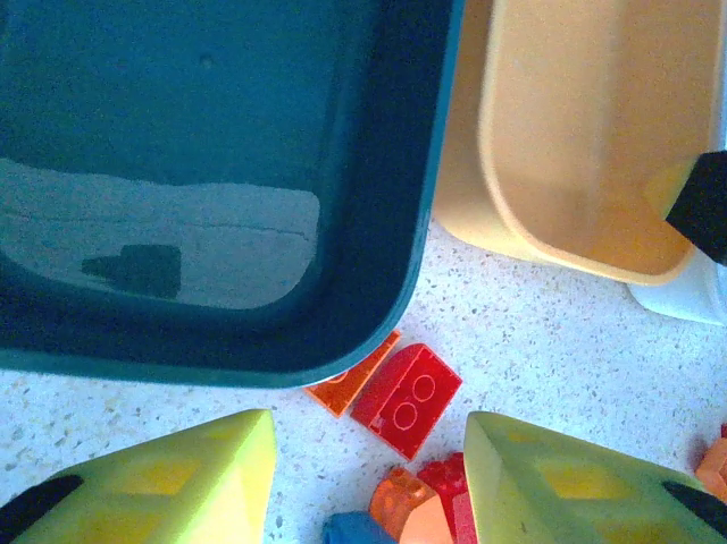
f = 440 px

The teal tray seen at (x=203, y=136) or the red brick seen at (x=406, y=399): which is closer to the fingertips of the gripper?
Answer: The red brick.
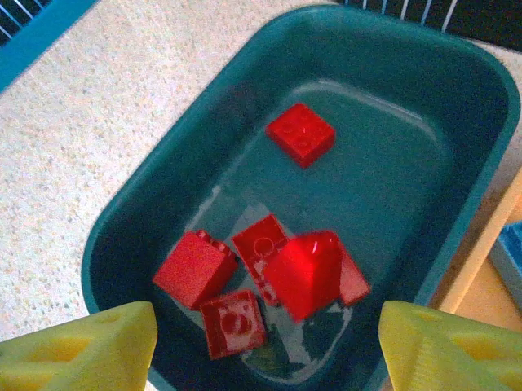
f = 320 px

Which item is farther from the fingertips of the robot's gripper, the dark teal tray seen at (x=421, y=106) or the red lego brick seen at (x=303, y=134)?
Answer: The dark teal tray.
